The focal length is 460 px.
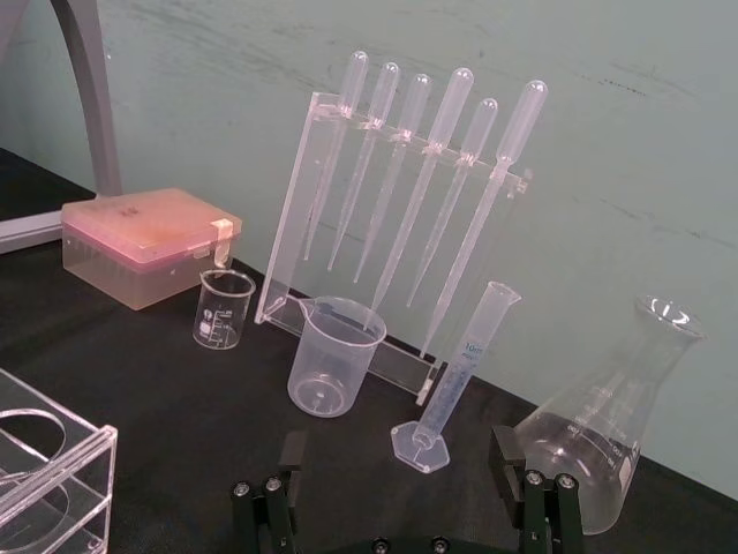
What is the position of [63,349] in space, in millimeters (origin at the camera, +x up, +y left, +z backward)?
(-42, 200, -291)

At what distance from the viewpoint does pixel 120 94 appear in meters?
0.757

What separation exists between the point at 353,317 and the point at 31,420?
7.62 inches

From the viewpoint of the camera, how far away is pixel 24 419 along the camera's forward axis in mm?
240

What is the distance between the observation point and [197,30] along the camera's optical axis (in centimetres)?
67.2

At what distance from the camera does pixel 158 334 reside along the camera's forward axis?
33.1cm

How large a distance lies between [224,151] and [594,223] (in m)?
0.558

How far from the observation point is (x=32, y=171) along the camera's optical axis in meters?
0.491

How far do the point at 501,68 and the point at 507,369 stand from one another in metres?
0.415

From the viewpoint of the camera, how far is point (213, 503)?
0.770 feet

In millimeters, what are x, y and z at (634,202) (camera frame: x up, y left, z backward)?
(100, -320, -552)

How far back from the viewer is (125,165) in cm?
80.5

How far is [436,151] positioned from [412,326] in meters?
0.384

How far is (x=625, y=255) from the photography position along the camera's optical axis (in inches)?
22.61

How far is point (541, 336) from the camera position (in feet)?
2.118

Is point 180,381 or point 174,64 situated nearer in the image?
point 180,381

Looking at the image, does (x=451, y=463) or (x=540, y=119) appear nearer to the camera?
(x=451, y=463)

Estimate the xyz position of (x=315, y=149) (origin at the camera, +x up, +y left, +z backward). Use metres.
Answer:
(0.098, 0.042, -0.329)

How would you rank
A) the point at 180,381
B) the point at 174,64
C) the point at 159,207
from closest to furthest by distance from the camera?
1. the point at 180,381
2. the point at 159,207
3. the point at 174,64

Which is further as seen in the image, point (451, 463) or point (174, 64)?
point (174, 64)

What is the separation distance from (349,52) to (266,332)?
42.7 cm

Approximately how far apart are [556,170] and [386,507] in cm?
46.6

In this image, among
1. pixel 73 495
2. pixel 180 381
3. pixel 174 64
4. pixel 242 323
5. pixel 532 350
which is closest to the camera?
pixel 73 495
